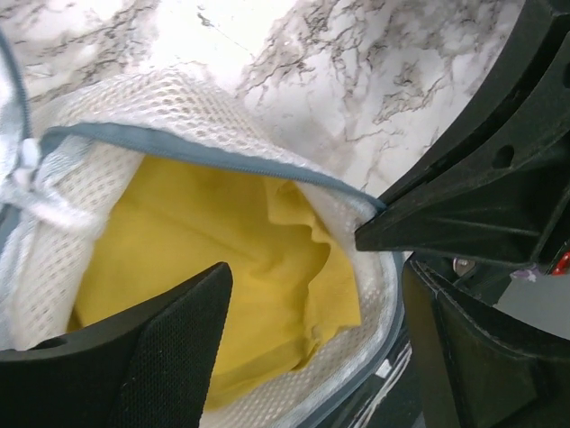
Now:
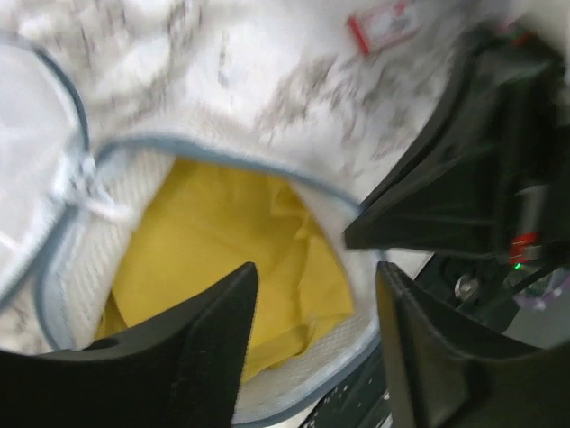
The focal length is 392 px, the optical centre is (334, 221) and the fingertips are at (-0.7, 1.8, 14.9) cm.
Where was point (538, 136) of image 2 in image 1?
out of view
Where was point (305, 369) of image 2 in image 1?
[304, 386]
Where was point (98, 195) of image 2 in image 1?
[45, 192]
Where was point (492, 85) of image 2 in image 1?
out of view
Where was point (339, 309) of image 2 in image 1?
[347, 319]
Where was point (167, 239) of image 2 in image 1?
[140, 242]
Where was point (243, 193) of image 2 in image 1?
[235, 187]
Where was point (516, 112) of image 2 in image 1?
out of view
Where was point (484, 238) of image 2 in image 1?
[523, 248]
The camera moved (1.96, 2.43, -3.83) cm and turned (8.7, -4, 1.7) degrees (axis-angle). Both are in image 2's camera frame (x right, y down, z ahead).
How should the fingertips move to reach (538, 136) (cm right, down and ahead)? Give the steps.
Match in image 1: out of view, so can't triangulate
Depth by eye ≈ 15.7 cm
Right of the camera = (x - centre x) * depth / focal length = (538 - 334) * 15.7 / 392 = 8.2 cm
Down from the camera = (y - centre y) * depth / focal length = (136 - 221) * 15.7 / 392 = -3.4 cm
From the fingertips = (right, down, depth) - fingertips = (8.2, -3.4, 15.7) - (-0.7, 1.8, 14.9) = (8.9, -5.2, 0.8) cm
Would the fingertips close on that exact spot? no
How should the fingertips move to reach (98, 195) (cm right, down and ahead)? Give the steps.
Match in image 1: (45, 192)
Lens distortion: small
With the camera's turn undone = (45, 192) rotated by (-8.7, 4, -1.7) degrees = (85, 259)
Disparity in y = 259 - 195 = 64 px
Pixels from centre = 259 - 221 = 38 px
Depth = (focal length * move down - pixels from centre * move ahead) / disparity = (392 * 2.43 - 38 * (-3.83)) / 64 = (952.56 - (-145.54)) / 64 = 1098.1 / 64 = 17.2 cm
Right of the camera ≈ -10.5 cm
Down from the camera ≈ -1.1 cm
From the fingertips = (right, down, depth) - fingertips = (-10.5, -1.1, 17.2) - (-0.7, 1.8, 14.9) = (-9.8, -2.9, 2.3) cm
Would the fingertips close on that exact spot? no
